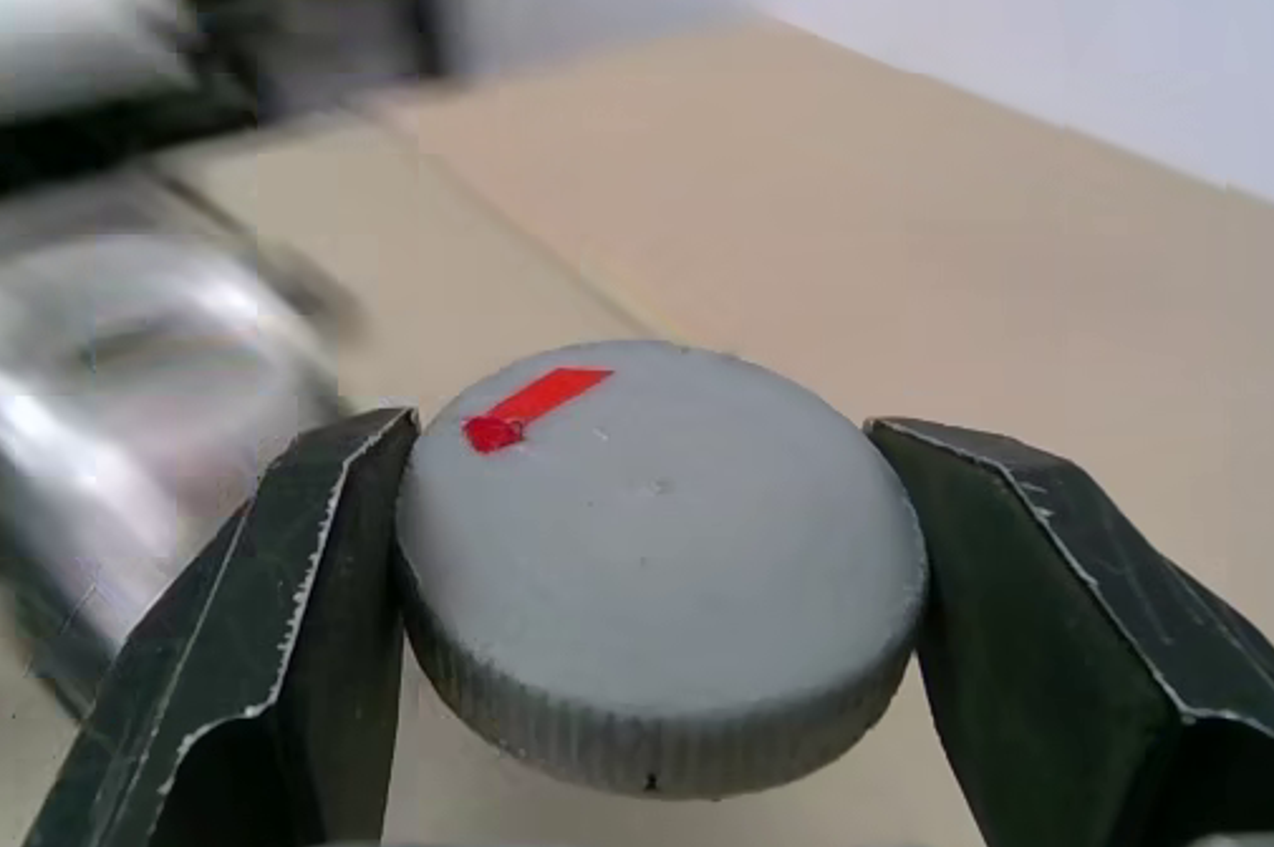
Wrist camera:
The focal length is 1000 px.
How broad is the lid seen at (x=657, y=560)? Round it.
It measures about 4cm.

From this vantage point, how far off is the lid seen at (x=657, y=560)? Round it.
Maybe 8cm.

